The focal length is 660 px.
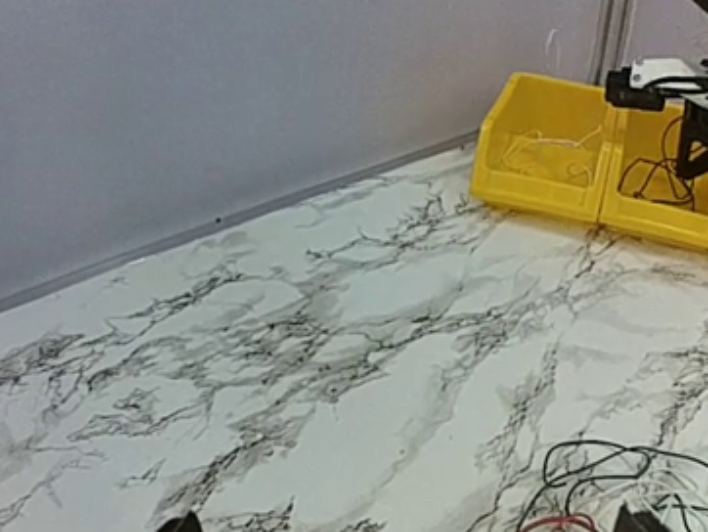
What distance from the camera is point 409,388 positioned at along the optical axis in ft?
1.501

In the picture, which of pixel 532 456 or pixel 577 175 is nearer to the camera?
pixel 532 456

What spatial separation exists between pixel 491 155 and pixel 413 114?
0.397ft

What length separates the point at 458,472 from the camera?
0.403 metres

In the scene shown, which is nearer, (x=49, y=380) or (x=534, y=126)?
(x=49, y=380)

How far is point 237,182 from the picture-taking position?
620 millimetres

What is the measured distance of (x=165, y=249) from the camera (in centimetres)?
58.1

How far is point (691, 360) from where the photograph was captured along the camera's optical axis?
461 mm

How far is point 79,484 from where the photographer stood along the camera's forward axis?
0.395 meters

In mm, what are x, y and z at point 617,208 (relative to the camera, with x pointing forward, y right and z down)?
(550, 232, -49)

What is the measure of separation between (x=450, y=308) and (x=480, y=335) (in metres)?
0.036

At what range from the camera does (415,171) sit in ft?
2.207

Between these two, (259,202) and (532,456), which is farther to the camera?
(259,202)

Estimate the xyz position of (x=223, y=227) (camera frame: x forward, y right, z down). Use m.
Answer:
(0.605, -0.121, -0.034)

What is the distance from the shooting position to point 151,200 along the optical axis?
0.579m

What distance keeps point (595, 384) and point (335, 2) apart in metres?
0.394

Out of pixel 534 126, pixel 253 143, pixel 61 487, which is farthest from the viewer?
pixel 534 126

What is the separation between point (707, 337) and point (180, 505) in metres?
0.411

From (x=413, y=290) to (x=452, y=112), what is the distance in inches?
10.91

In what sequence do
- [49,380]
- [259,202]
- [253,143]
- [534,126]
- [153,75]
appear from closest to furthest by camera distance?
[49,380] → [153,75] → [253,143] → [259,202] → [534,126]

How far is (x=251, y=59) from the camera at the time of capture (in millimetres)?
554

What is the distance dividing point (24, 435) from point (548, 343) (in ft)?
1.284

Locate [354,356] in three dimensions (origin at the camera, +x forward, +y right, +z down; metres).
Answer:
(0.482, 0.000, 0.067)
